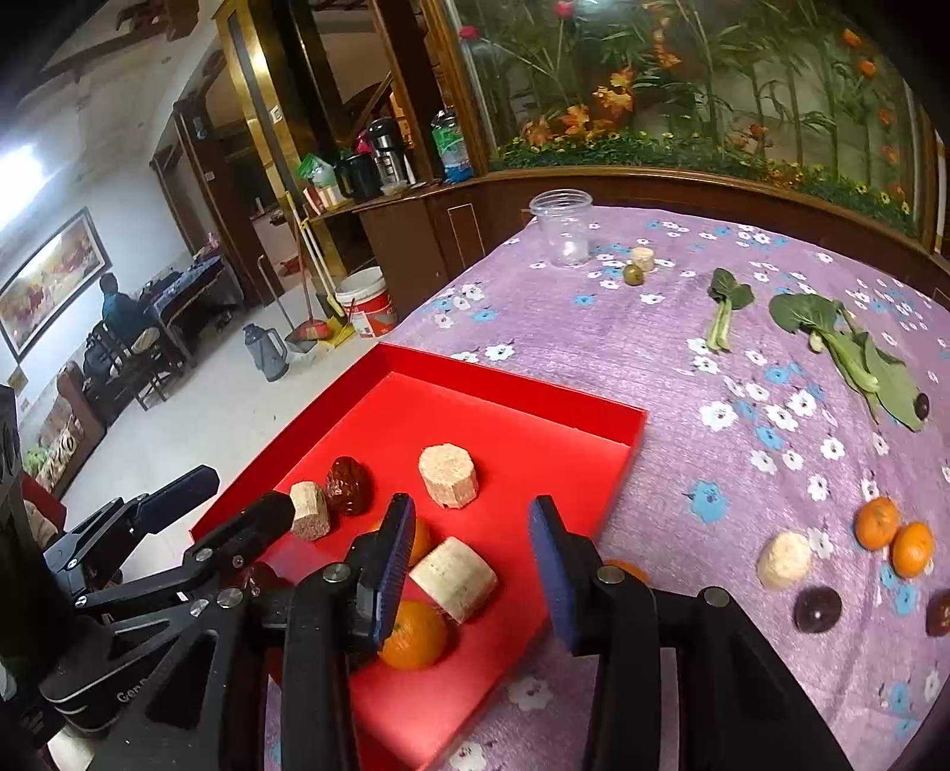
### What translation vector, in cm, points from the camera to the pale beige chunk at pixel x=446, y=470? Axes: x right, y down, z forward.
(-1.3, 3.5, 21.0)

